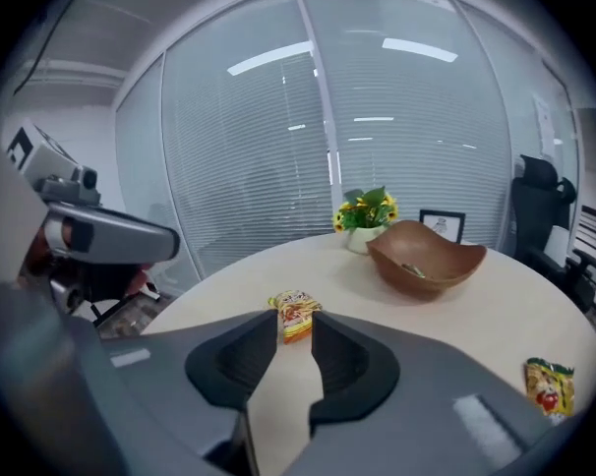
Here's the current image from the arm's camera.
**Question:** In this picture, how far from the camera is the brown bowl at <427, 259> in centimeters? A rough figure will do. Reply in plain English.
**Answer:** Approximately 29 centimetres.

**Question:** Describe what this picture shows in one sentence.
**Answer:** A gripper reaches over a pale round table holding two small colourful packets, a brown bowl, a potted plant with yellow flowers and a small black frame, with glass partitions and blinds behind.

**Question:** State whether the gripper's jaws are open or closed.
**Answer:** The gripper's jaws are open.

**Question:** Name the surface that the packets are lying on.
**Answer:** A pale, rounded tabletop

